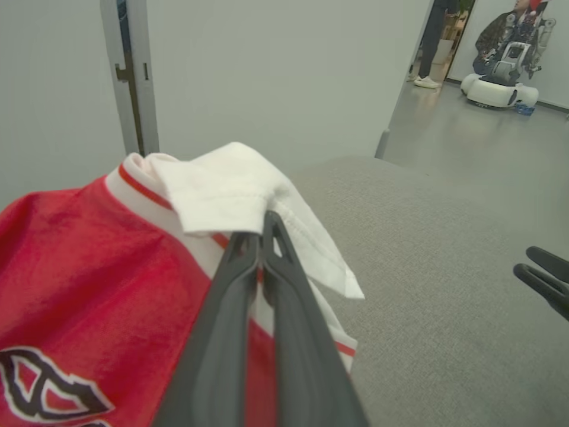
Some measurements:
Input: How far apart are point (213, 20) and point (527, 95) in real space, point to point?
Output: 332.0 centimeters
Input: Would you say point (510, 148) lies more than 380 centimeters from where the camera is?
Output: no
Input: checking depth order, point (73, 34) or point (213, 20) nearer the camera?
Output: point (73, 34)
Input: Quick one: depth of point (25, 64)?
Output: 44.1 centimeters
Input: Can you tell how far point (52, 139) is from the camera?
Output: 52.6 centimeters
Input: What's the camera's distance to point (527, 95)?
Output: 281.4 centimeters
